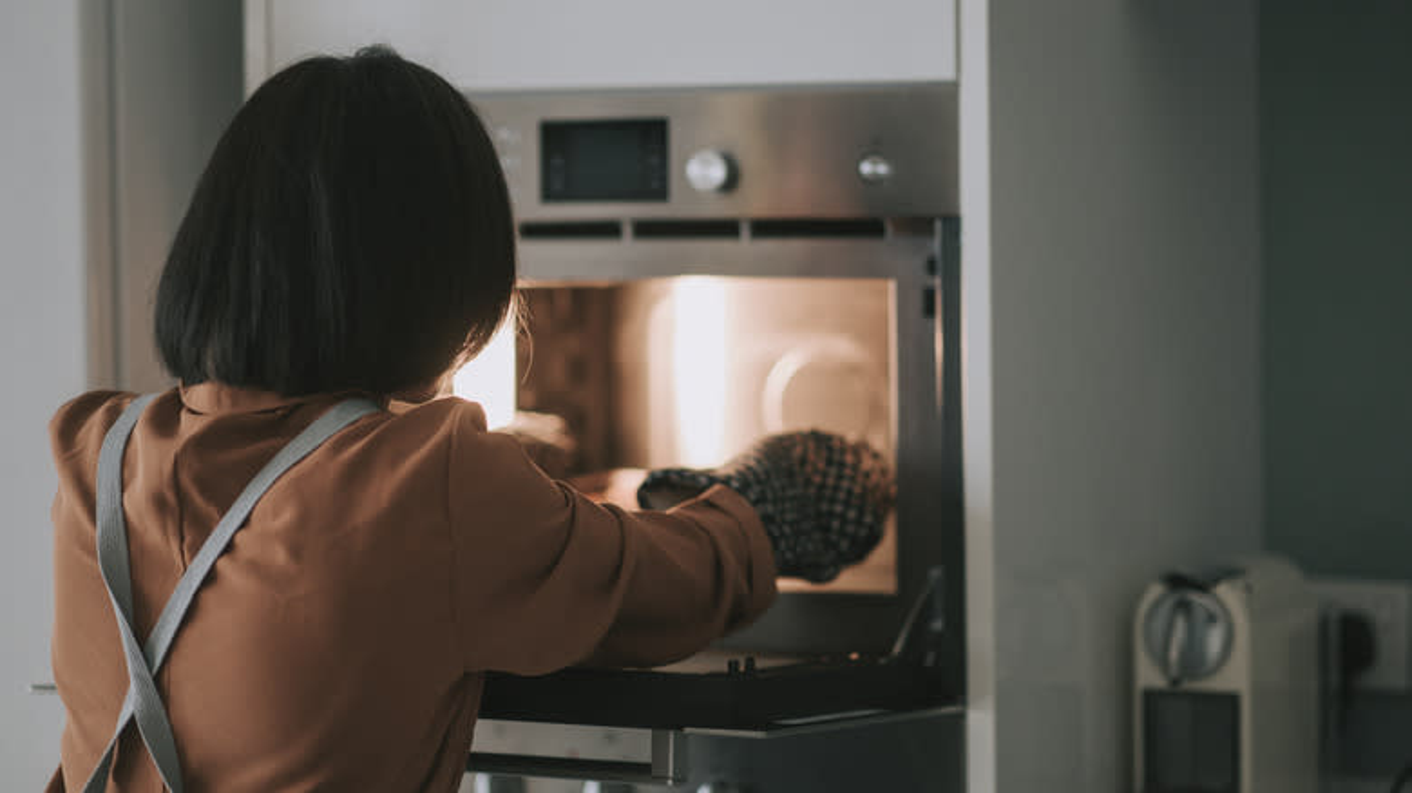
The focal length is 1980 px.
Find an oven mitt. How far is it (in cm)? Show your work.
Pixel: (799, 496)
Edges: (647, 475), (889, 511)
Size in the image = sqrt((889 - 647)^2 + (511 - 475)^2) = 245 px
Actual size ≈ 20.9 cm
Distance from the camera = focal length * actual size / size in the image = 1980 * 20.9 / 245 = 168.9 cm
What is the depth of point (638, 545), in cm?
138.6
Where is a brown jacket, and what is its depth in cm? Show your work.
Pixel: (364, 585)
Edges: (60, 601), (772, 569)
Size in the image = sqrt((772 - 60)^2 + (601 - 569)^2) = 713 px
Actual size ≈ 47.4 cm
Distance from the camera = focal length * actual size / size in the image = 1980 * 47.4 / 713 = 131.6 cm
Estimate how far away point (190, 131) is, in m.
1.935
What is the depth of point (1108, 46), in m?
1.790
